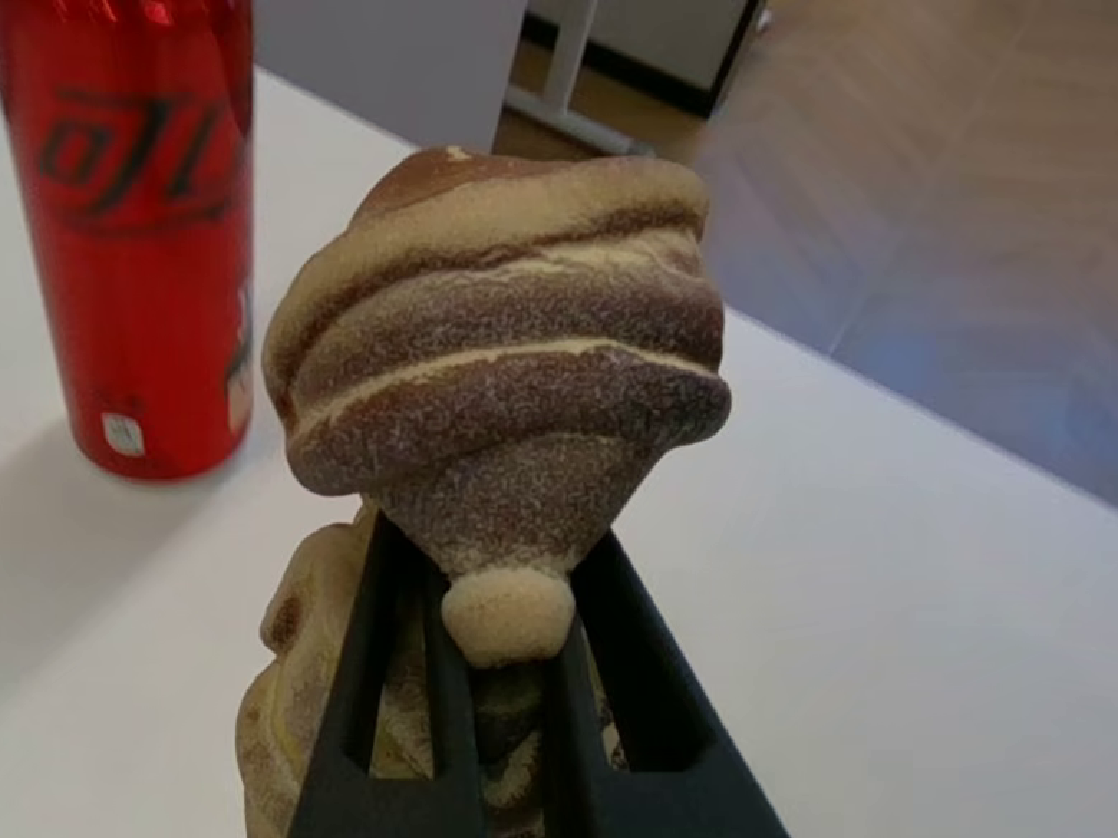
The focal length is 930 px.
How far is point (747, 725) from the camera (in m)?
0.263
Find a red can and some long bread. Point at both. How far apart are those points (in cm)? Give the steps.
Red can: pixel (141, 244), depth: about 21.5 cm
Long bread: pixel (495, 373), depth: about 8.9 cm
Difference in the image plane: about 8.9 cm
Depth difference = 21.5 - 8.9 = 12.6 cm
Distance = sqrt(difference in the image plane^2 + depth difference^2) = sqrt(8.9^2 + 12.6^2) = 15.4 cm
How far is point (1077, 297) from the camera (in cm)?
170.4
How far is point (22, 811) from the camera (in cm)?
21.5
